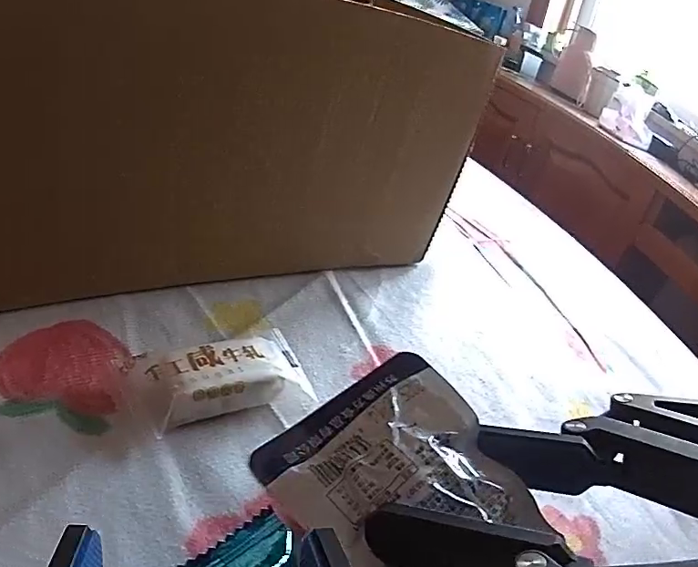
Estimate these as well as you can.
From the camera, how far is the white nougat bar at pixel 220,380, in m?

0.149

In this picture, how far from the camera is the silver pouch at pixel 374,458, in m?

0.144

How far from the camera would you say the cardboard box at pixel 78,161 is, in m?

0.143

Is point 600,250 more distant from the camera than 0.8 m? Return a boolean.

True

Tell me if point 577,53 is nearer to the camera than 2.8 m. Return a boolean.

True

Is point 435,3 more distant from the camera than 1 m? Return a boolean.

True

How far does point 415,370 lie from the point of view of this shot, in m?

0.165

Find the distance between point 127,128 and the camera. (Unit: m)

0.145

